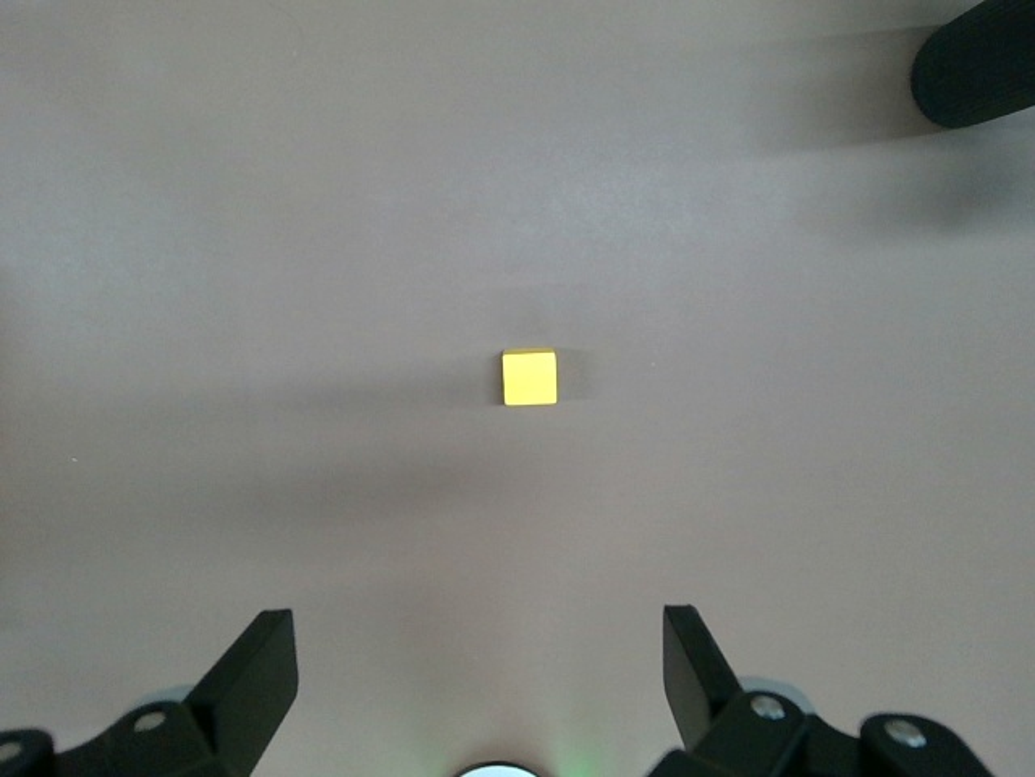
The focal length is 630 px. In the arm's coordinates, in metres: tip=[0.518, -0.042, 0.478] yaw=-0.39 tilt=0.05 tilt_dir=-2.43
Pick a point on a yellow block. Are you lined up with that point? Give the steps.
Yellow block: at (529, 368)
Going straight down, the gripper lands at: (515, 379)
Offset right in the image ≈ 0.014 m
Offset up in the image ≈ 0.011 m
Image right, in the arm's axes = (cos(yaw), sin(yaw)) = (cos(-0.39), sin(-0.39)) = (0.925, -0.380)
Image up, in the arm's axes = (-sin(yaw), cos(yaw)) = (0.380, 0.925)
Move = offset right × image right + offset up × image up = 0.014 × (0.925, -0.380) + 0.011 × (0.380, 0.925) = (0.017, 0.005) m
Target = tip + move = (0.518, -0.042) + (0.017, 0.005) = (0.535, -0.037) m
Distance to move = √(0.017² + 0.005²) = 0.018 m
Lined up (within 0.02 m)? 0.018 < 0.02, so yes
